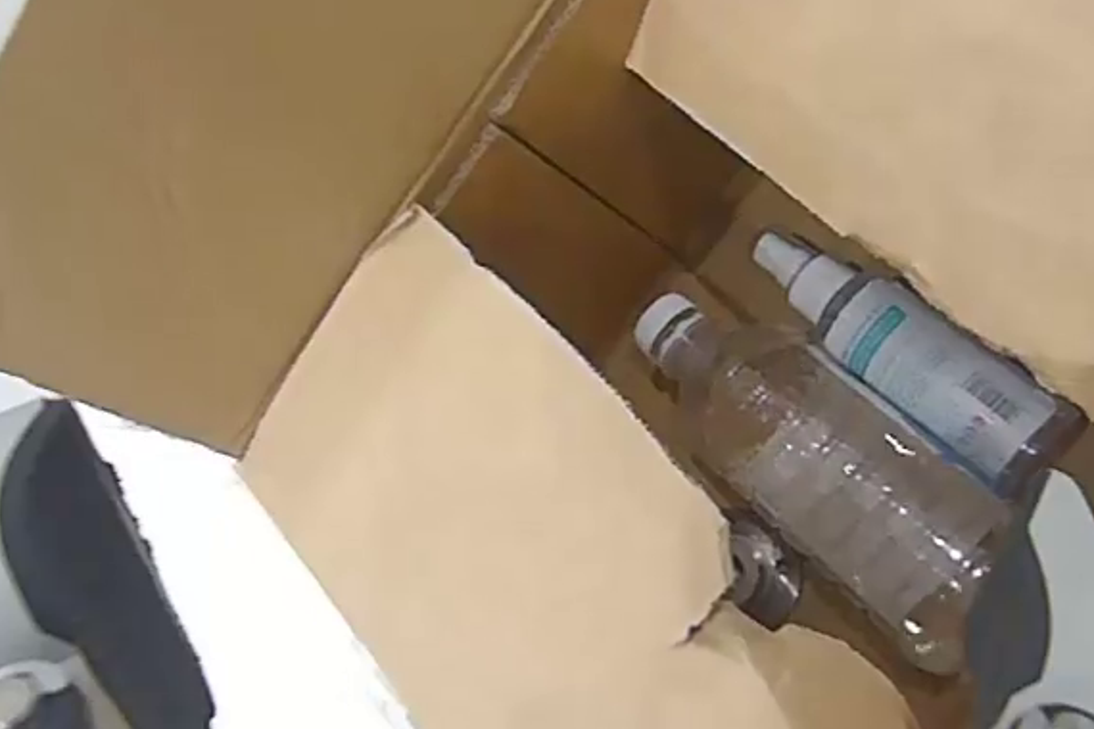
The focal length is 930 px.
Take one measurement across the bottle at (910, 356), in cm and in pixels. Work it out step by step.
True size: about 14.9 cm
Endpoints: (757, 246), (1052, 459)
Size in pixels = sqrt((1052 - 757)^2 + (459 - 246)^2) = 364 px
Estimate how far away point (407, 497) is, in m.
0.31
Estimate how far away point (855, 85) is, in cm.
28.5
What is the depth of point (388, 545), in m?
0.32
